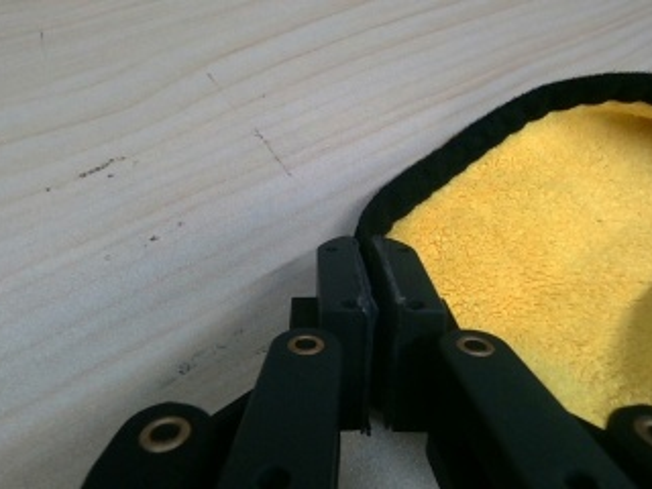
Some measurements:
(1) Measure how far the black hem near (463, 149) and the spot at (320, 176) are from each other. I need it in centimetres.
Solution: About 4.3cm apart.
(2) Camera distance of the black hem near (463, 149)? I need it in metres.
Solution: Roughly 0.130m.
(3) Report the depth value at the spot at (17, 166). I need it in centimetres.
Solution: Approximately 11.4cm.
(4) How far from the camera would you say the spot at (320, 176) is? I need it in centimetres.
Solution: I'd estimate 13.0cm.
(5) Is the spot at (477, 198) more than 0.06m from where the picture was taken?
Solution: Yes
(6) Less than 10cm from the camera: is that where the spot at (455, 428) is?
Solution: Yes
